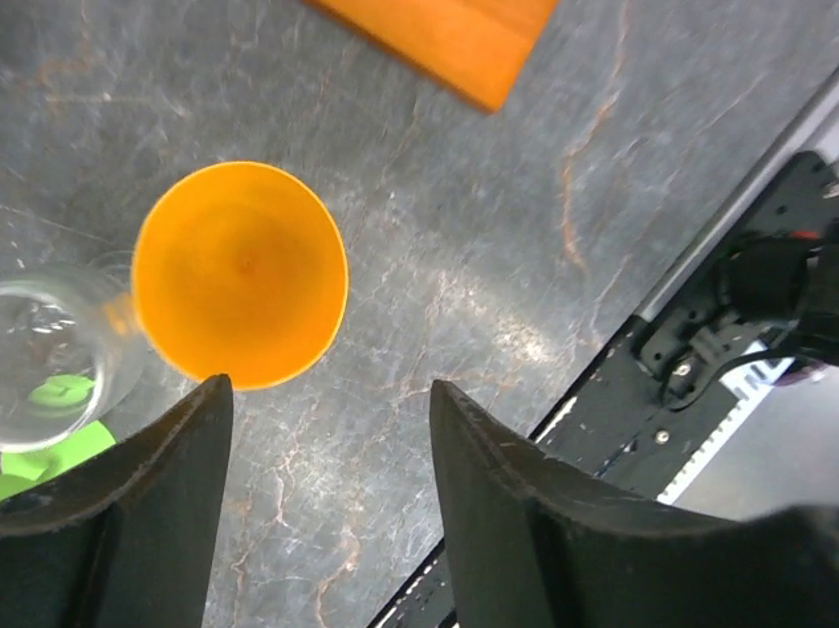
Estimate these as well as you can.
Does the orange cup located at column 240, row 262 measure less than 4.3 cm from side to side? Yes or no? no
